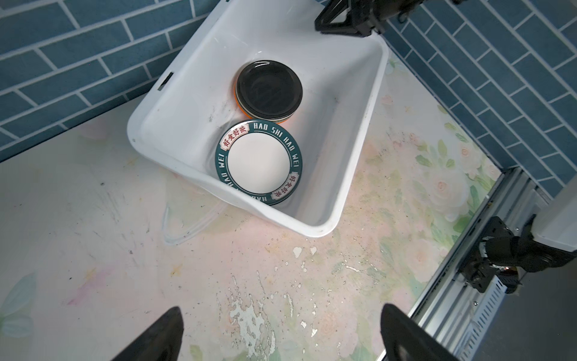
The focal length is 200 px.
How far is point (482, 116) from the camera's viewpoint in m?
0.611

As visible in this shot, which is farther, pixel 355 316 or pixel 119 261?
pixel 355 316

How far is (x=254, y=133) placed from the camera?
43.3 centimetres

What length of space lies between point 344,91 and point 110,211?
0.546 m

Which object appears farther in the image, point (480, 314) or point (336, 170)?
point (480, 314)

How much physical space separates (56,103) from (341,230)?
0.581 metres

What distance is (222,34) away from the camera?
0.357m

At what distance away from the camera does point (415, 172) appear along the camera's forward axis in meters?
0.528

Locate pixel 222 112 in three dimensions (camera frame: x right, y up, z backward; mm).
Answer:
(-130, 174, -446)

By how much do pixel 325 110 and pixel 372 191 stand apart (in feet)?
0.727

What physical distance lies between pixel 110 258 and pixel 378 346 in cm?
52.5

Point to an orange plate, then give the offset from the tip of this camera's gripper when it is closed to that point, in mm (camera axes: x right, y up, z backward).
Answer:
(244, 112), offset (-79, 224, -348)

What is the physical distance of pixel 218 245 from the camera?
38.6 cm

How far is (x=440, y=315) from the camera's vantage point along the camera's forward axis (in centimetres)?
44.6

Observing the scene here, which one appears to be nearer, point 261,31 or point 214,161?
point 214,161

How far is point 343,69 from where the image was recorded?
46.6 centimetres

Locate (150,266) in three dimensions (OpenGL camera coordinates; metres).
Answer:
(-0.230, -0.113, -0.358)

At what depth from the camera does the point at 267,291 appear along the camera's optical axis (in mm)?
384
